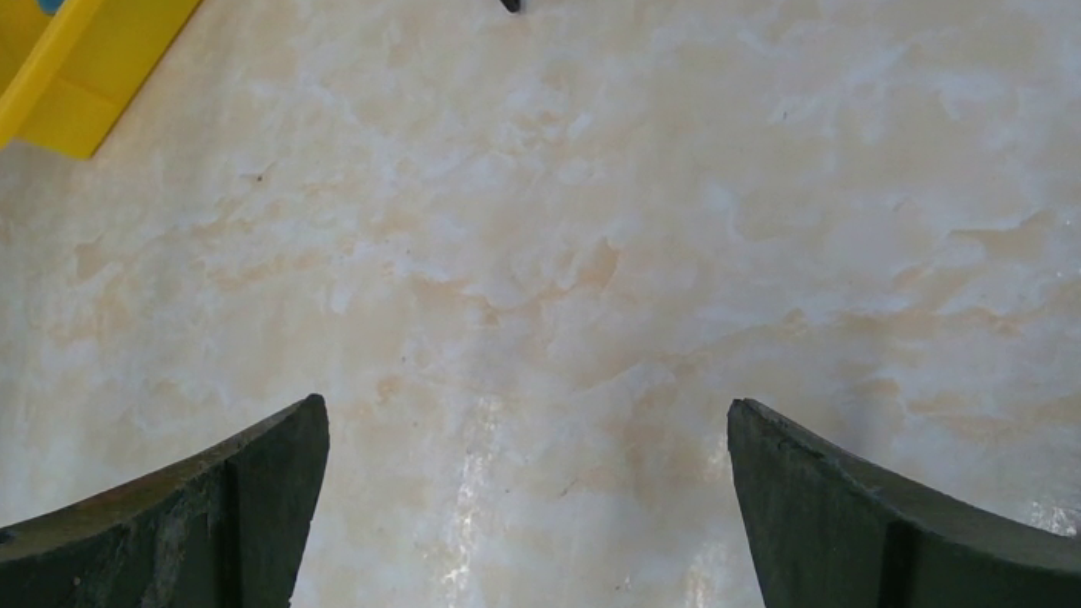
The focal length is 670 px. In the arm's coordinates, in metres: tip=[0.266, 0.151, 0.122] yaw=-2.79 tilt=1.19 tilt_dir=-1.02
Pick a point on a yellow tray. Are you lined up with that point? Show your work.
Yellow tray: pixel (43, 72)
Spot straight below the gripper: (659, 452)
Error right in the picture ≈ -0.336 m
Error up in the picture ≈ 0.220 m
Picture right, in the arm's axes = (cos(yaw), sin(yaw)) = (cos(-2.79), sin(-2.79)) = (-0.939, -0.344)
Picture up, in the arm's axes = (-sin(yaw), cos(yaw)) = (0.344, -0.939)
Move = error right × picture right + error up × picture up = -0.336 × (-0.939, -0.344) + 0.220 × (0.344, -0.939) = (0.391, -0.091) m
New position = tip + move = (0.266, 0.151) + (0.391, -0.091) = (0.657, 0.060) m
Length of the move = √(0.391² + (-0.091)²) = 0.401 m
Lined up (within 0.02 m)? 0.401 ≥ 0.02, so no
